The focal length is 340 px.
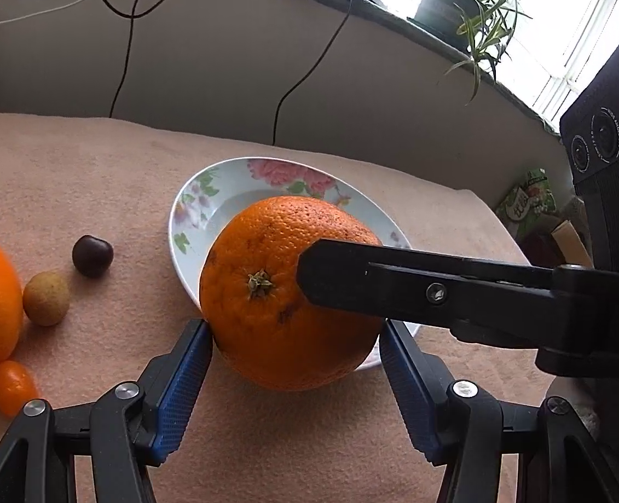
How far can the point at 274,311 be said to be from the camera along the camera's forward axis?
96mm

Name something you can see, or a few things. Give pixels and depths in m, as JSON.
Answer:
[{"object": "potted plant", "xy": [467, 3], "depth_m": 0.387}, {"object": "large orange", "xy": [286, 304], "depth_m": 0.096}, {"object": "pink cloth", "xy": [302, 474], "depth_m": 0.140}, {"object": "flowered white plate", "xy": [198, 200], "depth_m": 0.209}]

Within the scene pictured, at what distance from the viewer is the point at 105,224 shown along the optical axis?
0.195 m

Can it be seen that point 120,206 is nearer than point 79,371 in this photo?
No

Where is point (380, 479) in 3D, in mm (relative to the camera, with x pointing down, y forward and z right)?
(124, 150, 39)

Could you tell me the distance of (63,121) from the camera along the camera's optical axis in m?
0.241

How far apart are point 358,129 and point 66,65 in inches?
17.93

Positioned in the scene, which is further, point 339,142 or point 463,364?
point 339,142

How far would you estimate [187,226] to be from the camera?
0.625 ft

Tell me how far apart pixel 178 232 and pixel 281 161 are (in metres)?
0.119

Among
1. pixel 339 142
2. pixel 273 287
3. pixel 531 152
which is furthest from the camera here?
pixel 531 152

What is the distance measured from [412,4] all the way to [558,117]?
1263 mm

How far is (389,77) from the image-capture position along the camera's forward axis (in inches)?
18.37

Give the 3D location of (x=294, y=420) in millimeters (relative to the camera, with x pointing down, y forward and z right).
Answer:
(87, 159, -7)

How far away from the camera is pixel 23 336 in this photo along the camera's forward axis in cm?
12.4

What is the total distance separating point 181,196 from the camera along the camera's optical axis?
19.5cm

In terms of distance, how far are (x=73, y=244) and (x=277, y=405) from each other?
156mm

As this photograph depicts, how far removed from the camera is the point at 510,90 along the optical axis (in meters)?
0.548
